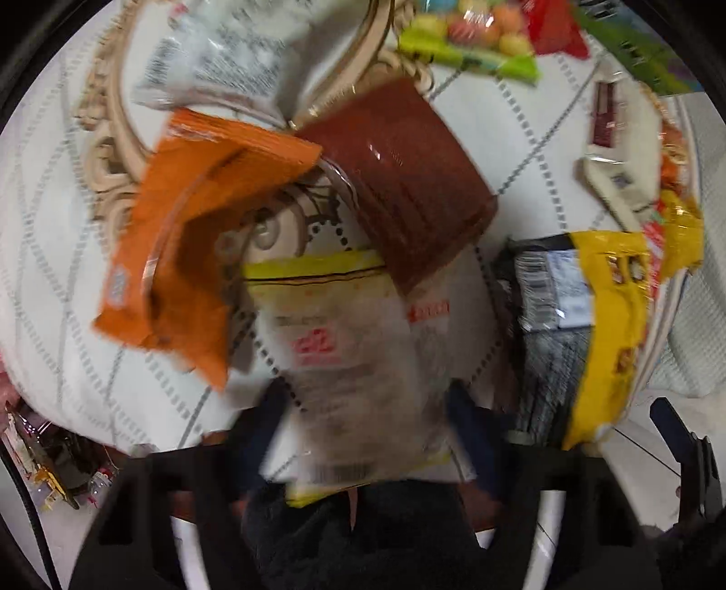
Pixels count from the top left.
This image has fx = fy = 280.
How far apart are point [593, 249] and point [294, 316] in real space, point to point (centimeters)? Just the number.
13.1
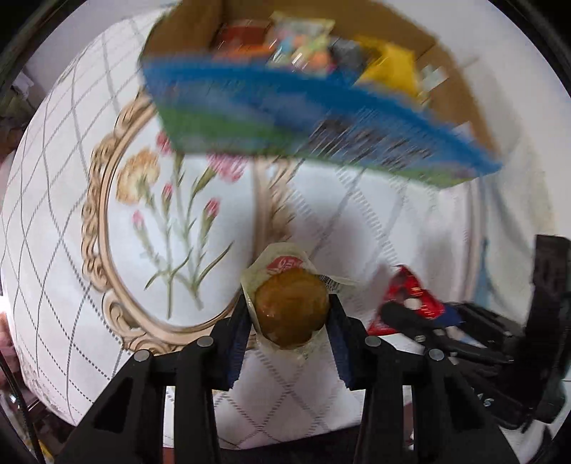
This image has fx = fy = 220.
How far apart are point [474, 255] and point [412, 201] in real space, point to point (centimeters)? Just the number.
19.4
